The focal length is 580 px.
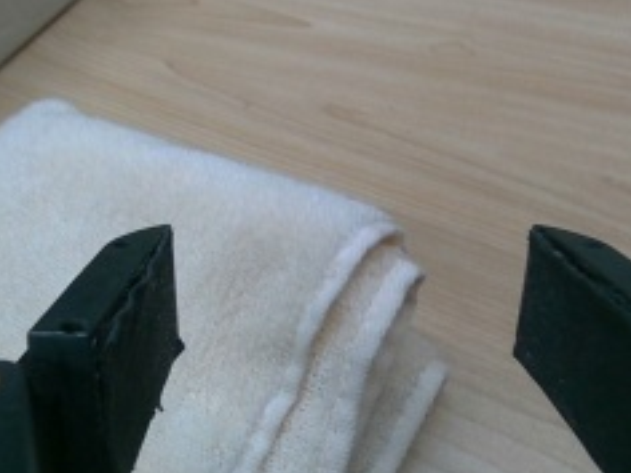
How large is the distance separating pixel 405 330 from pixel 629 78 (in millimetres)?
168

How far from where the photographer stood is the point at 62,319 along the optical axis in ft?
0.22

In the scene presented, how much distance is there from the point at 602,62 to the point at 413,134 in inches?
3.60

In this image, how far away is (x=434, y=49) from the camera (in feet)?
0.89

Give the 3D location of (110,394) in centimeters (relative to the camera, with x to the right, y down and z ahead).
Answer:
(-2.4, 1.9, 6.8)

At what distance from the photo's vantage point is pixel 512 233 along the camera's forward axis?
0.679ft

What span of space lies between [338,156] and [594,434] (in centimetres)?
17.3

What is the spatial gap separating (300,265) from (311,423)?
0.121 feet

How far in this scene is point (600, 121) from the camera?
0.23m

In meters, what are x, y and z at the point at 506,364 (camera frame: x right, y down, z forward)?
(0.058, 0.039, 0.180)

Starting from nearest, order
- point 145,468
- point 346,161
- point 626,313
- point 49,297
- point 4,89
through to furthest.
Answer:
point 626,313, point 145,468, point 49,297, point 346,161, point 4,89

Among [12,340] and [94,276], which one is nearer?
[94,276]

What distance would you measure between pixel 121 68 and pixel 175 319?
0.23m

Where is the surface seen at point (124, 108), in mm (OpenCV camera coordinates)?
(-91, -61, 272)

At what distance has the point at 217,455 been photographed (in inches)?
5.25

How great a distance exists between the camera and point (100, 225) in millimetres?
160

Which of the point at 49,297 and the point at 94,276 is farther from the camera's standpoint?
the point at 49,297

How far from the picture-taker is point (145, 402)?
0.265 feet

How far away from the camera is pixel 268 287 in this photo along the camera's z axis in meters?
0.14

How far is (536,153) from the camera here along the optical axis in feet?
0.74

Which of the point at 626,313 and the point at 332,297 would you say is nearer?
the point at 626,313

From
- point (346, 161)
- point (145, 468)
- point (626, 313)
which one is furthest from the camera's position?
point (346, 161)

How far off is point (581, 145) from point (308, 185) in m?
0.13
